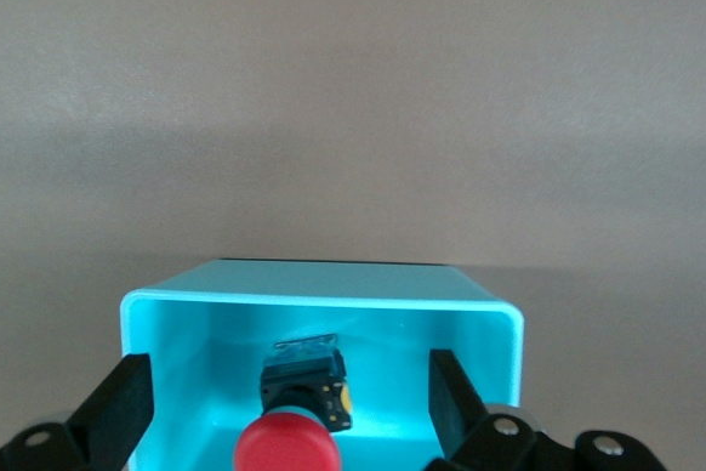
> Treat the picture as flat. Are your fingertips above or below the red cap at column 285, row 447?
above
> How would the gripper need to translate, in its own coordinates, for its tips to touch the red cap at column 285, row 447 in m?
left 0.002 / down 0.027 / back 0.007
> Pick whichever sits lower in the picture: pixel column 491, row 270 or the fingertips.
the fingertips
